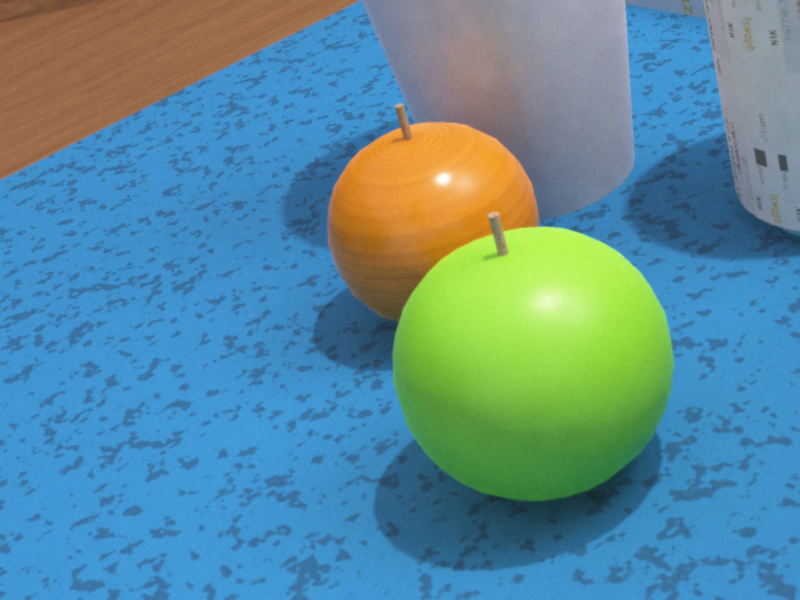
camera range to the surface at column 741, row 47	41 centimeters
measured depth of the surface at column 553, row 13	45 centimeters
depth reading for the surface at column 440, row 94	47 centimeters
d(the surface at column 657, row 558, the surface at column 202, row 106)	36 centimeters
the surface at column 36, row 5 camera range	314 centimeters
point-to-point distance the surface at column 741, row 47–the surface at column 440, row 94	10 centimeters
